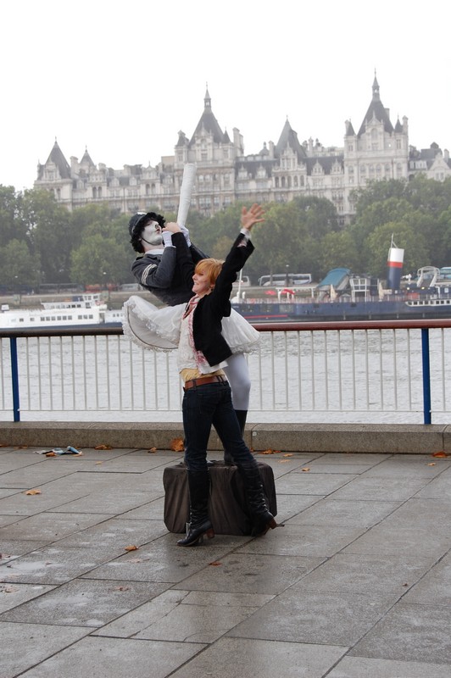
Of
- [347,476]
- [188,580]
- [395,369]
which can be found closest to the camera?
[188,580]

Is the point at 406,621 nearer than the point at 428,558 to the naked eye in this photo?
Yes

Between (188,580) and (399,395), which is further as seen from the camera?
(399,395)

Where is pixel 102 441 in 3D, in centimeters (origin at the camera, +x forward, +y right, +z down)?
(818, -96, 80)

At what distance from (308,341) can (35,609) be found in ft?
82.4

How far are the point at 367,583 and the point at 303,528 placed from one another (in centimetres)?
104

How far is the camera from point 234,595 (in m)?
4.07

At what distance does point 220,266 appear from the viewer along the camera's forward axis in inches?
193

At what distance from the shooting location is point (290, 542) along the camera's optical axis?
16.1 feet

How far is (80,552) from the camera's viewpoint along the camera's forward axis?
16.0 feet

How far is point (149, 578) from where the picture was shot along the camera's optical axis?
4.38 meters

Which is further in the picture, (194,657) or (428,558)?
(428,558)

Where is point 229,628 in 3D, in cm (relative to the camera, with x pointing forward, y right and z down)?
(366, 1, 101)

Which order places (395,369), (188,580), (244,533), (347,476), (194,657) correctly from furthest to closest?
(395,369)
(347,476)
(244,533)
(188,580)
(194,657)

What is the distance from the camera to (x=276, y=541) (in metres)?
4.95

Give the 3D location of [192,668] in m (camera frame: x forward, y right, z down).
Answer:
(3.28, -0.10, 1.03)

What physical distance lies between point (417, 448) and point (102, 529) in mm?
2818

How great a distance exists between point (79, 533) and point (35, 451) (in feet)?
9.76

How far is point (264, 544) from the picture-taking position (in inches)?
194

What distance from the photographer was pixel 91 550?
4.90 metres

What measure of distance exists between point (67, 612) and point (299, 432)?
3.92m

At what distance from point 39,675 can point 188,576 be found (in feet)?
3.90

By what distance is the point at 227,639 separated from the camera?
11.6 feet
